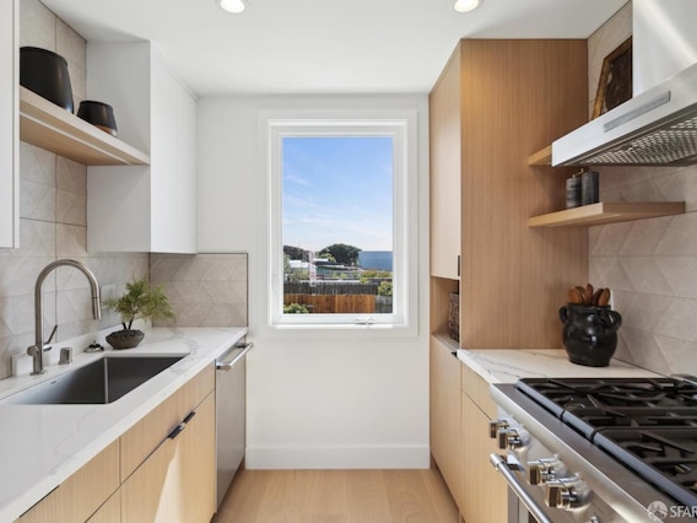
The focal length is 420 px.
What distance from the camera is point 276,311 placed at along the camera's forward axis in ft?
8.91

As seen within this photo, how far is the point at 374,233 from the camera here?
2.78 metres

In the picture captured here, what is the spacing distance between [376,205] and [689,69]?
1.94 metres

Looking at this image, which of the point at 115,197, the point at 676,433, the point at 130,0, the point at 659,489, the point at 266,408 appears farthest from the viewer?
the point at 266,408

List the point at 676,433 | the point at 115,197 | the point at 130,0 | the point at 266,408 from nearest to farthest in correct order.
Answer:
1. the point at 676,433
2. the point at 130,0
3. the point at 115,197
4. the point at 266,408

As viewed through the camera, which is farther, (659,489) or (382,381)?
(382,381)

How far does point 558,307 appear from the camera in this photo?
2.00 m

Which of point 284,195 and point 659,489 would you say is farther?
point 284,195

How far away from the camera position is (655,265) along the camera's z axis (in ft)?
5.28

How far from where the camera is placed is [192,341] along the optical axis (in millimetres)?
2110

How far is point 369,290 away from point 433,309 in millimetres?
443

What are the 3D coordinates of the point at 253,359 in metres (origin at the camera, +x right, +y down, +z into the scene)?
(-0.60, 0.61, 2.60)

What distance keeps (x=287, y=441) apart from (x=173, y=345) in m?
1.04

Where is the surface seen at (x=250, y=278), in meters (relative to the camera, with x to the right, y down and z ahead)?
(-0.62, 0.10, 2.61)

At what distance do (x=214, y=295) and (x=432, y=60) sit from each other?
184 cm

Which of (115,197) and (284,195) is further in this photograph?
(284,195)

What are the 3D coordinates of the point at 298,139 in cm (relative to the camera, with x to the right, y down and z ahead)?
(-33, -81, 274)

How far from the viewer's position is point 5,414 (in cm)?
108

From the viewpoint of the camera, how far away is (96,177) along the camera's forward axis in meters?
1.94

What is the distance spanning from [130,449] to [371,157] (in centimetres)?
215

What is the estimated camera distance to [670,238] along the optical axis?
1.54 meters

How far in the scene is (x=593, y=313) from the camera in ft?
5.32

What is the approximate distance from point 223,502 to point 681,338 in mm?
2237
